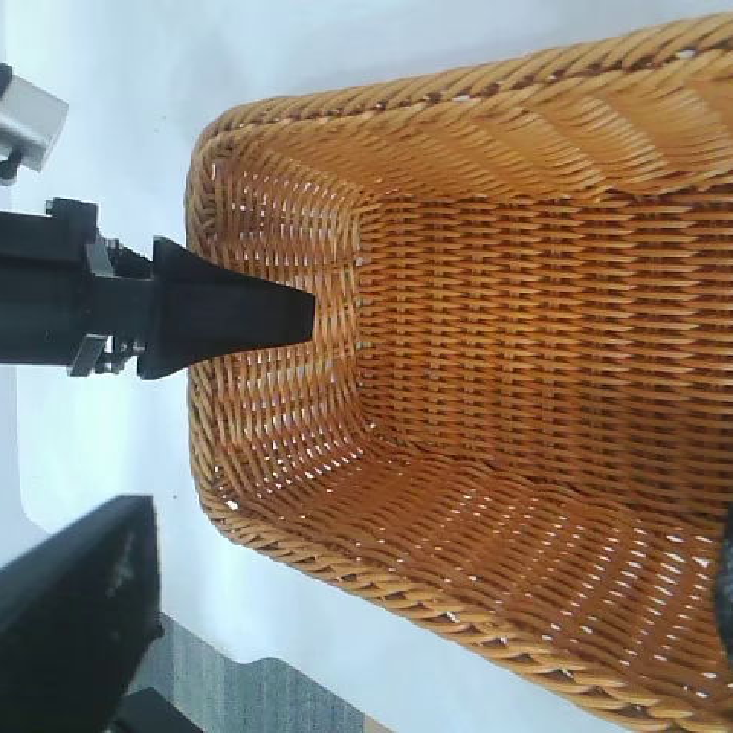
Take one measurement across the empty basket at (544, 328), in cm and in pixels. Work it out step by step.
True size ~ 18.8 cm
Endpoints: (544, 51), (544, 687)
Apparent size = 687 - 51 = 636 px
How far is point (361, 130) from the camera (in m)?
0.278
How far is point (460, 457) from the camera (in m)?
0.352
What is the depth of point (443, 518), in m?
0.317
